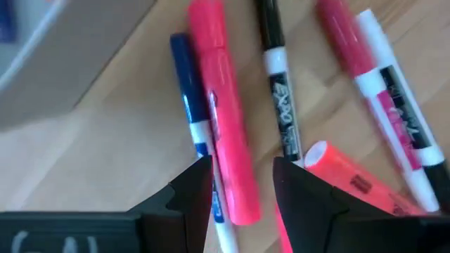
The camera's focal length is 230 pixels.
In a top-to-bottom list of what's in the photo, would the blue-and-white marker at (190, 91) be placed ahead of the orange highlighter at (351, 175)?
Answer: yes
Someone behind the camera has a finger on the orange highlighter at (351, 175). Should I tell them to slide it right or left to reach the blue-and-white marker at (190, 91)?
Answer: left
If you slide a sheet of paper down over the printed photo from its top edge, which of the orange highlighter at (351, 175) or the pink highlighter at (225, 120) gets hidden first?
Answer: the pink highlighter
